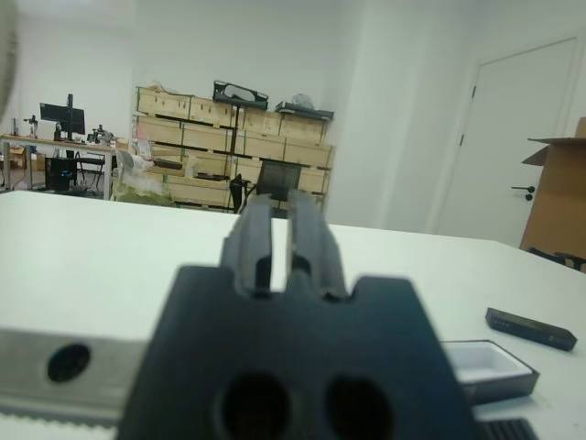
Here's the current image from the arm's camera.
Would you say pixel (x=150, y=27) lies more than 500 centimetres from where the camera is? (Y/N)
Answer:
N.
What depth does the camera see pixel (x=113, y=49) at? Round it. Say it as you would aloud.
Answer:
Three hundred thirty-seven centimetres.
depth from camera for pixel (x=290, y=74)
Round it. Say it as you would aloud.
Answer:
Three hundred forty-three centimetres.
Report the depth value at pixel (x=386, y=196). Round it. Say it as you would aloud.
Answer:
Three hundred twenty-four centimetres.
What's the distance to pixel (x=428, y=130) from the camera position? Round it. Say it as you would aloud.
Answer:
Three hundred ten centimetres.
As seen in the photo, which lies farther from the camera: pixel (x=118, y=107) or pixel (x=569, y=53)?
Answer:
Pixel (x=118, y=107).
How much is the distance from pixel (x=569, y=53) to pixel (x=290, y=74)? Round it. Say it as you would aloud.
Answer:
Two hundred sixty-four centimetres.
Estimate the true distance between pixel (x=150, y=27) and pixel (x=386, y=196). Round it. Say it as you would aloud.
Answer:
Three hundred forty-seven centimetres.
